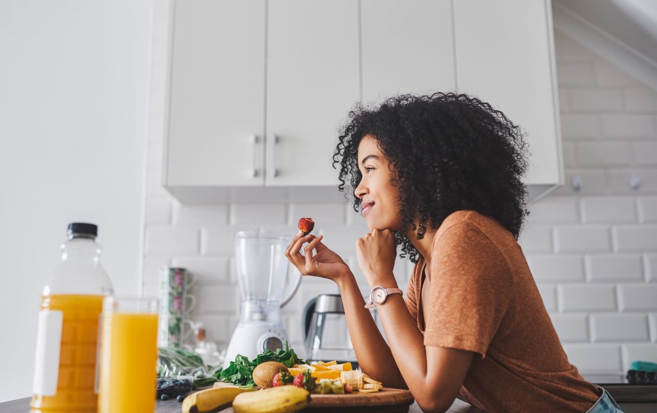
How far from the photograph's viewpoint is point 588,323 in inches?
93.0

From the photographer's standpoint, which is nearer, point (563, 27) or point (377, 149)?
point (377, 149)

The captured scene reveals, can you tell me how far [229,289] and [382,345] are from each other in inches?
47.9

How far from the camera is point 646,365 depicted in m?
2.03

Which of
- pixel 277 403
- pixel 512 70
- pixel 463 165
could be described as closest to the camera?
pixel 277 403

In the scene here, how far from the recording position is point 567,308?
7.79 feet

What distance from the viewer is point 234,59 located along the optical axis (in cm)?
221

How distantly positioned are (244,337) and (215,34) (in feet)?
4.02

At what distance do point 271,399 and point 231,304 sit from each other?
1.61 metres

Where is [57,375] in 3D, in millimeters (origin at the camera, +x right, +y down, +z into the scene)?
(-329, 205, 692)

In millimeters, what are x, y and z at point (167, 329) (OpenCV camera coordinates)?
(-640, 488, 2256)

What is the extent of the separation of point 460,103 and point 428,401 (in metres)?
0.69

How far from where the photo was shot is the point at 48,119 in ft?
8.08

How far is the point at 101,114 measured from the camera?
2490mm

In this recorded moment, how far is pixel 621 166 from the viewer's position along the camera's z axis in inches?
97.1

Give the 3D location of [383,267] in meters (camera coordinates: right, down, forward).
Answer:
(0.12, 0.13, 1.21)

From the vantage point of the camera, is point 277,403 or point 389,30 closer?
point 277,403

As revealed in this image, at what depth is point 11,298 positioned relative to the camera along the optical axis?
232cm

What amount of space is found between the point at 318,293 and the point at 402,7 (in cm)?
121

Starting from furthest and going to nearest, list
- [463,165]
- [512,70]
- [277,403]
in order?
[512,70]
[463,165]
[277,403]

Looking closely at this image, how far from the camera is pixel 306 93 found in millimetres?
2189

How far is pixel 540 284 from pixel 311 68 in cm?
130
